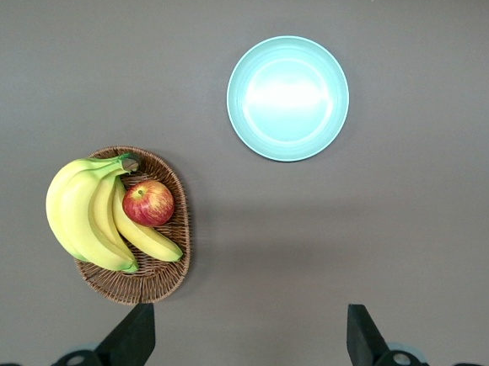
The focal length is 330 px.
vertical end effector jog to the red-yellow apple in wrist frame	Up by 1.1 centimeters
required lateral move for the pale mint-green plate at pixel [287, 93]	Right
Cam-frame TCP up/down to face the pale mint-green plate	Up
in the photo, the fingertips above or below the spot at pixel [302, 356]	Above
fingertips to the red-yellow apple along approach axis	34.1 centimeters
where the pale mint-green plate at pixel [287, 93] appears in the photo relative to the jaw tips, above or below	Above
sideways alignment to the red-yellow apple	Left by 18.1 centimeters
